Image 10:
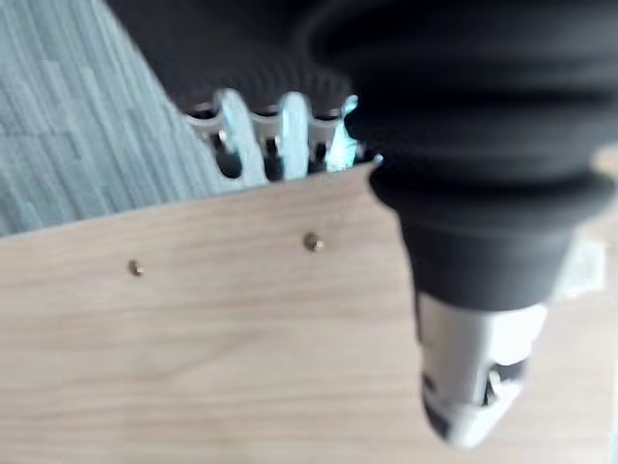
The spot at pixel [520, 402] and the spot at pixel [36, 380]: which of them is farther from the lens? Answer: the spot at pixel [36, 380]
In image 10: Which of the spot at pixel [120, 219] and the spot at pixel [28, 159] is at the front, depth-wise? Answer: The spot at pixel [120, 219] is nearer the lens.
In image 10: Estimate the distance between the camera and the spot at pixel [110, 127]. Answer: I'd estimate 0.854 meters.
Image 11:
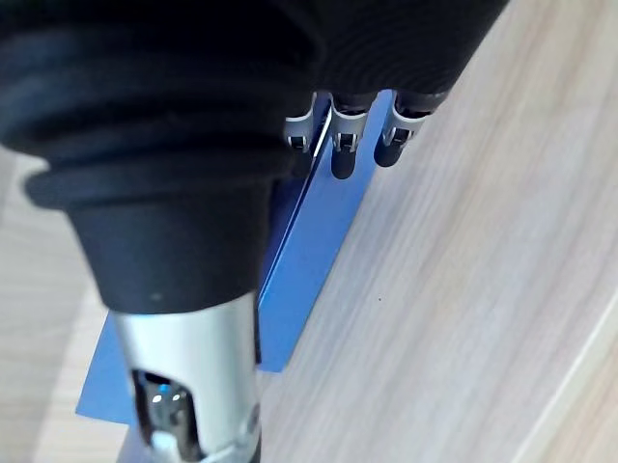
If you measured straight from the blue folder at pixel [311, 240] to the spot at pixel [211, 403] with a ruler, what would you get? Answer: Looks like 0.144 meters.
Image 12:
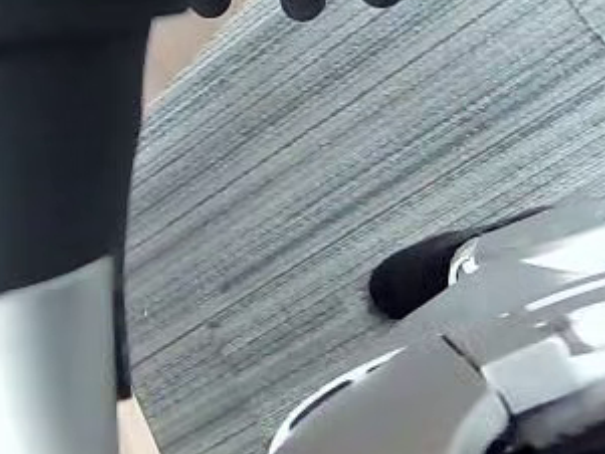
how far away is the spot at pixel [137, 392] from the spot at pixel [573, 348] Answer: Roughly 0.648 meters in a straight line.
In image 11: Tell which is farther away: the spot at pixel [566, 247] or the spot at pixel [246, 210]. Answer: Looks like the spot at pixel [566, 247].
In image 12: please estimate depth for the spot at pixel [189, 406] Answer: Approximately 0.677 meters.
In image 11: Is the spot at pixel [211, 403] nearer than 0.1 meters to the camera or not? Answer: yes
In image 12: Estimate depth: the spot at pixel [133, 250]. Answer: Looks like 0.701 meters.
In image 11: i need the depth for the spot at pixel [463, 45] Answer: Roughly 0.061 meters from the viewpoint.
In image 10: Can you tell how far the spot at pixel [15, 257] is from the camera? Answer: It's 0.159 meters away.
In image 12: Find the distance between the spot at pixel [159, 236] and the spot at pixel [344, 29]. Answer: I get 0.312 meters.
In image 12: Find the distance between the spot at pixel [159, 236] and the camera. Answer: The depth is 0.693 meters.
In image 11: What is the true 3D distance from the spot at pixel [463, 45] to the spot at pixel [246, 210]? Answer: I'd say 0.058 meters.
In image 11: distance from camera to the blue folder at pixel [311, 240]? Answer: 0.198 meters, roughly.
